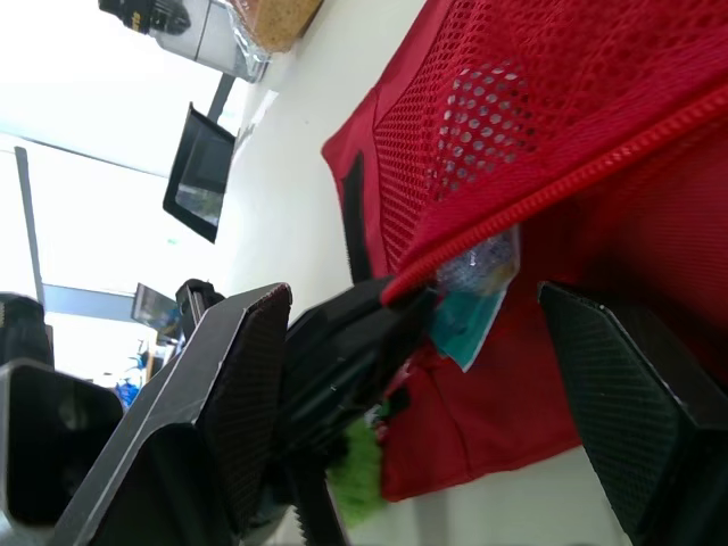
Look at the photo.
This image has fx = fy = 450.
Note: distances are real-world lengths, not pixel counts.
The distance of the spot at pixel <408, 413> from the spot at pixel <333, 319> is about 0.062 m.
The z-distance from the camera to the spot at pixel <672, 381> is 0.060 m.
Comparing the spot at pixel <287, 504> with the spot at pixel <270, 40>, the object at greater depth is the spot at pixel <270, 40>.
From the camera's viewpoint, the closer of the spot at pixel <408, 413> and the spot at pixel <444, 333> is the spot at pixel <444, 333>.
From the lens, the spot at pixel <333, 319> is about 0.119 m away.
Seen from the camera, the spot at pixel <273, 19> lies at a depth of 0.417 m.
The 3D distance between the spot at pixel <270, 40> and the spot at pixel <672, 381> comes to 0.471 m.
